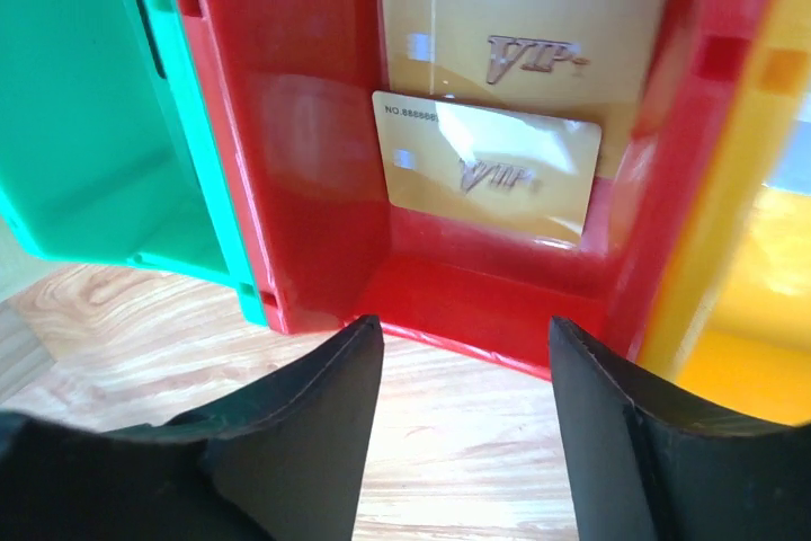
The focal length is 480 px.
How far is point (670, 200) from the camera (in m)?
0.103
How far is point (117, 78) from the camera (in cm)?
20.5
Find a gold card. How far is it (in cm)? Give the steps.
Pixel: (491, 168)
Endpoints: (381, 145), (591, 185)
Apparent size = sqrt((591 - 381)^2 + (185 - 145)^2) = 214 px
True size ≈ 8.2 cm
Depth = focal length * true size / apparent size = 480 * 8.2 / 214 = 18.4 cm
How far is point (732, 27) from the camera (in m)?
0.080
